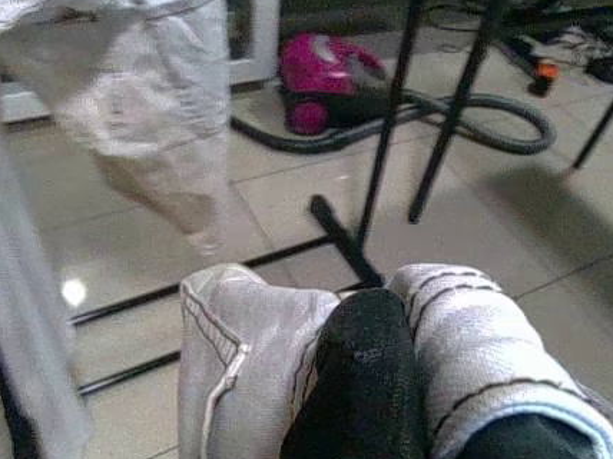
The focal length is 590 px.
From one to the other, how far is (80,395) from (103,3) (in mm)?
612

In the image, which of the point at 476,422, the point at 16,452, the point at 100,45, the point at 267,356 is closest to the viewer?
the point at 476,422

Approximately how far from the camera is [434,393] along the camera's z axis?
0.068 meters

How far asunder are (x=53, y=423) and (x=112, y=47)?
1.754 ft

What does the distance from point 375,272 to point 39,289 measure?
0.584 m

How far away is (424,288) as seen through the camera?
93 millimetres

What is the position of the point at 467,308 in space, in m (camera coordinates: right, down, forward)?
(0.023, 0.012, 0.082)

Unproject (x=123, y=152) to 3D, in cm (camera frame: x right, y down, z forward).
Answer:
(-17.7, -7.4, 59.5)

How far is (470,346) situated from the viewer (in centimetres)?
7.1

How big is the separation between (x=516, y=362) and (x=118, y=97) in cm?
55.6

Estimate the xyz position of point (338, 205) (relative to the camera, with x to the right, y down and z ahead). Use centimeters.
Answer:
(6.9, -4.9, 121.4)

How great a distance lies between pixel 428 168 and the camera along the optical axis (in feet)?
3.624

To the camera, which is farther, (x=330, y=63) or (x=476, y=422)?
(x=330, y=63)

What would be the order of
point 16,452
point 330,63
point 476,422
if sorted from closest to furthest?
point 476,422, point 16,452, point 330,63

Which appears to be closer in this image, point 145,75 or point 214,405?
point 214,405

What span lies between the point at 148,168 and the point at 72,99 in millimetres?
93

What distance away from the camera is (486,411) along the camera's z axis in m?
0.059

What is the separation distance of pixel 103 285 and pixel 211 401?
975mm

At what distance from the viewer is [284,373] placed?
0.109 metres

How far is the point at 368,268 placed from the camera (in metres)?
1.071

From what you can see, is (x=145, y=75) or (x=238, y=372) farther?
(x=145, y=75)

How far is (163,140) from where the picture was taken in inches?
23.47

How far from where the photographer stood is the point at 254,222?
1.161 meters
